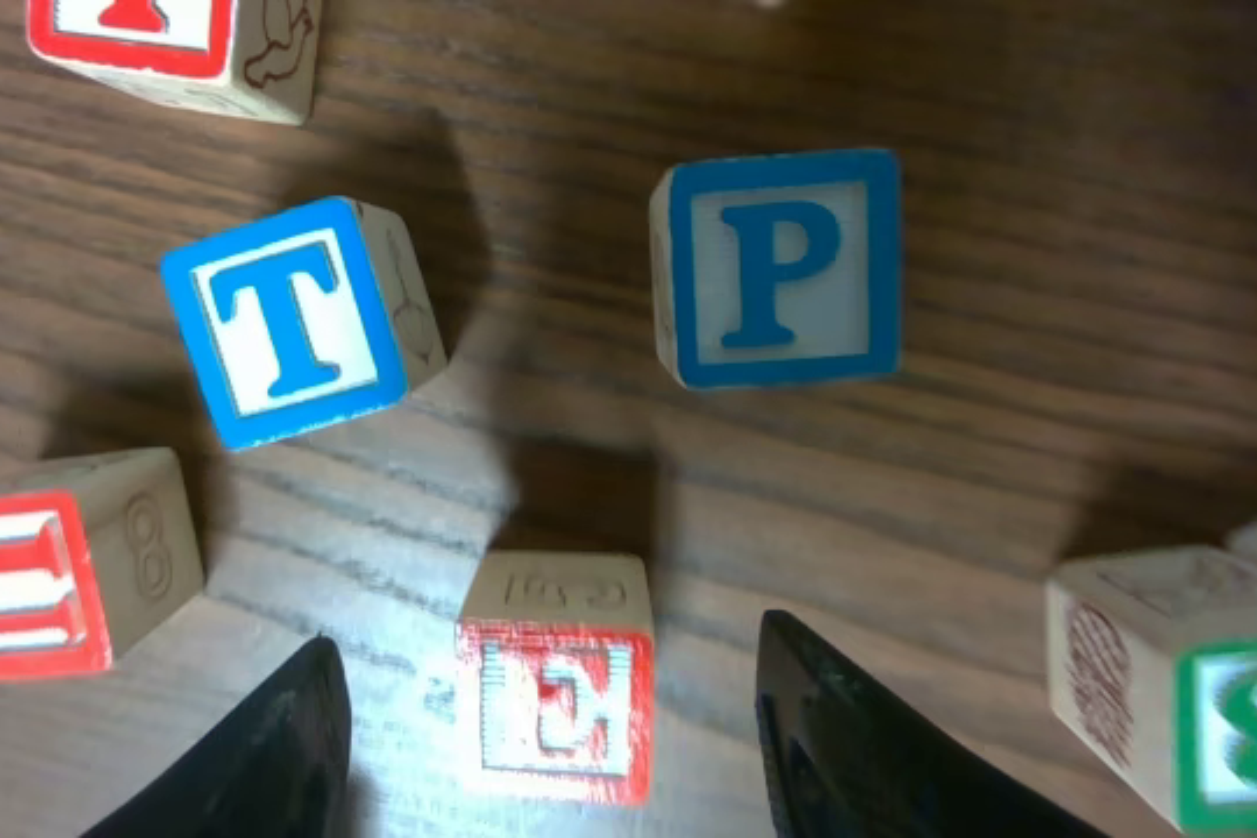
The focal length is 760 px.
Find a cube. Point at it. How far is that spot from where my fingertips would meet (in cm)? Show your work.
Where the fingertips would meet: pixel (528, 692), depth ~ 9.5 cm
Cube: pixel (773, 224), depth ~ 9.9 cm
Ahead = object depth - fingertip depth = 9.9 - 9.5 = 0.4 cm
Right of the fingertips ~ 3.2 cm
Down from the fingertips ~ -6.0 cm
Total distance = sqrt(ahead**2 + right**2 + down**2) = sqrt(0.4**2 + 3.2**2 + (-6.0)**2) = 6.8 cm
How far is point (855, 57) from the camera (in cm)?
12.3
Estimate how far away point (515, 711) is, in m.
0.115
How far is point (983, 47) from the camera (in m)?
0.121
